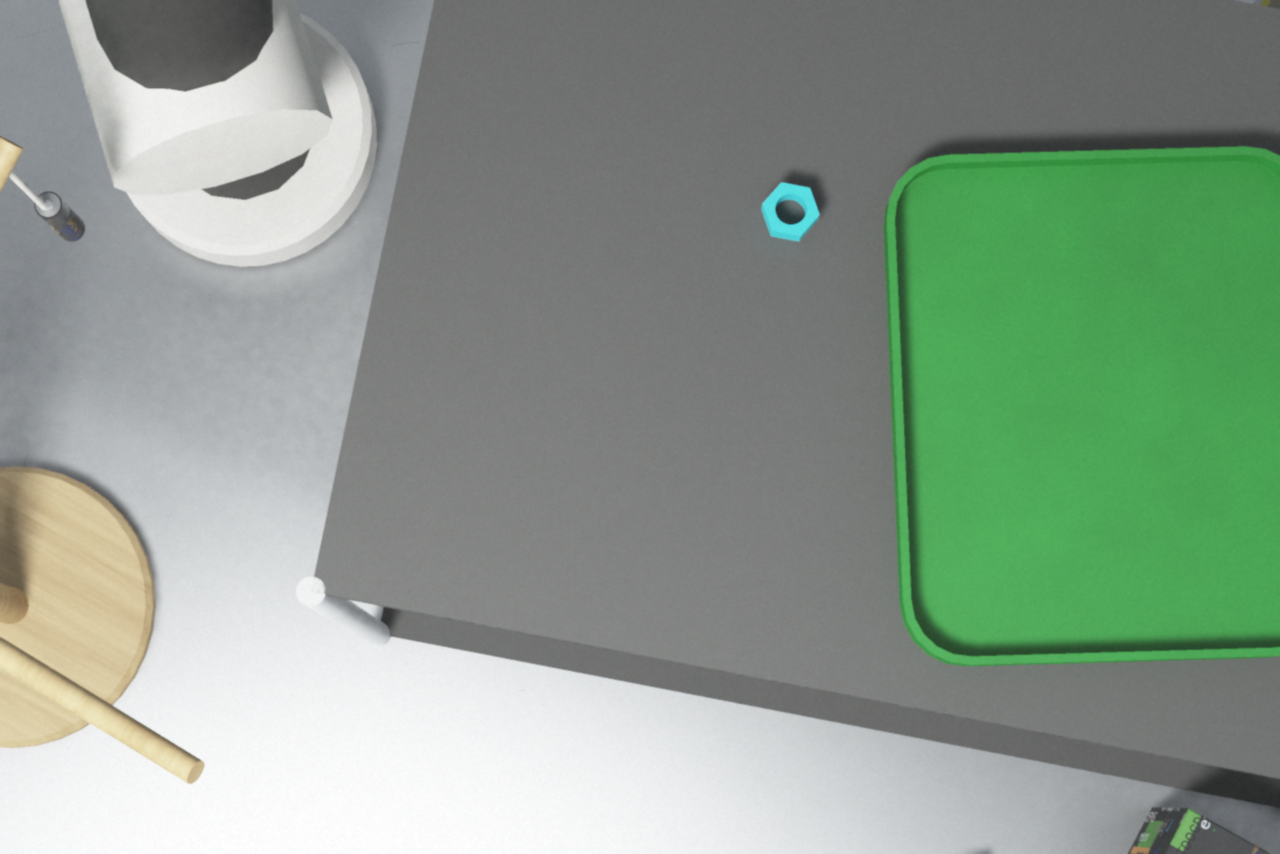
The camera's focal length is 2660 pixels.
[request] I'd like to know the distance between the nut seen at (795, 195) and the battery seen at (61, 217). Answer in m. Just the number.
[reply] 0.281
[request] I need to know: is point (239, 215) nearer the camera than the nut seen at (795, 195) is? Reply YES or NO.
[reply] NO
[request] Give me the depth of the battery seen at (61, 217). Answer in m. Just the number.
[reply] 1.017
